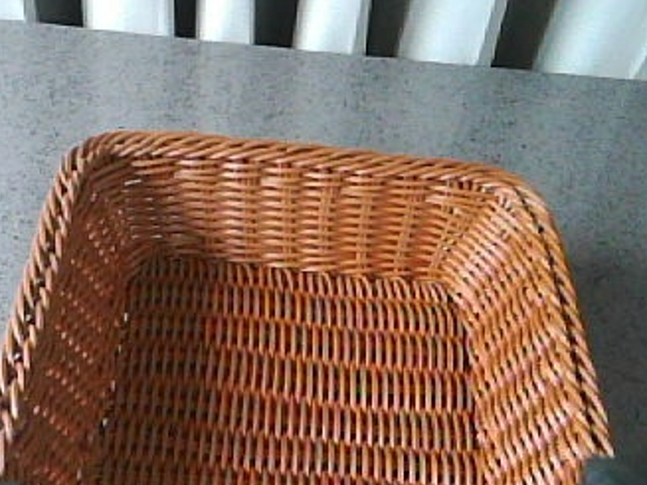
the surface at column 315, row 432 camera distance (centimeters): 44
further back: the surface at column 30, row 278 or the brown basket at column 297, row 252: brown basket at column 297, row 252
the surface at column 434, row 210 vs the surface at column 560, row 115 nearer: surface at column 434, row 210
estimated depth of the surface at column 590, row 137 (centimeters): 67
the surface at column 198, row 264-to-surface at column 289, row 34 depth gap (centimeters): 21
range the surface at column 315, row 432 to the brown basket at column 297, row 252 (centimeters): 11
line length the surface at column 198, row 264 to the surface at column 560, row 115 (centimeters): 31
